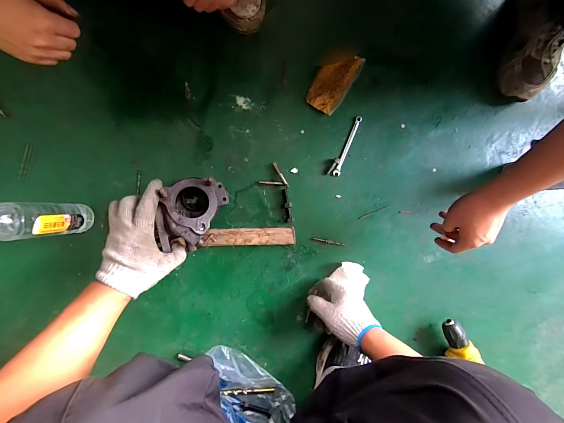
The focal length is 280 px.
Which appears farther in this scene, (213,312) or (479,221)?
(213,312)

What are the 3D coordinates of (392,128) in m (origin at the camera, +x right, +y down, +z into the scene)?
(0.232, -0.173, 0.580)

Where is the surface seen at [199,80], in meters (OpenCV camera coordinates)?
(-0.166, -0.263, 0.555)

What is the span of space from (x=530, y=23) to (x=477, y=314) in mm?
592

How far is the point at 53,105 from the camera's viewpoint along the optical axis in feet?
1.77

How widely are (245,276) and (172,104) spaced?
378mm

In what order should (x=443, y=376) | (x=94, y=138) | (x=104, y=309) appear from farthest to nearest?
(x=94, y=138) > (x=104, y=309) > (x=443, y=376)

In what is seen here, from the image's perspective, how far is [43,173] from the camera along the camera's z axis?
53.0 centimetres

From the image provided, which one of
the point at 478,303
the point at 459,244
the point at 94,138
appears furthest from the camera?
the point at 478,303

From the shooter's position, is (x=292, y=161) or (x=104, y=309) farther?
(x=292, y=161)

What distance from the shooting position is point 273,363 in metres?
0.57

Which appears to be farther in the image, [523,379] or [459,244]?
[523,379]

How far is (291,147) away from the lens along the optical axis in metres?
0.57

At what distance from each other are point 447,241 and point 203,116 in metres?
0.51

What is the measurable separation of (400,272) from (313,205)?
0.761ft

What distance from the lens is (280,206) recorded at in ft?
1.84

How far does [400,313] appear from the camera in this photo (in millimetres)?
581

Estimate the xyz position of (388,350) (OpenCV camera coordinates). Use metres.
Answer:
(0.164, 0.215, 0.428)

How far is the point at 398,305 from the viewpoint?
0.58m

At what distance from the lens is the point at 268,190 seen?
0.56 m

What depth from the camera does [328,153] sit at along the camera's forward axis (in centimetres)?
56.6

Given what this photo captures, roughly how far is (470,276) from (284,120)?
20.55 inches

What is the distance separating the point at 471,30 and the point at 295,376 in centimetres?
82.4
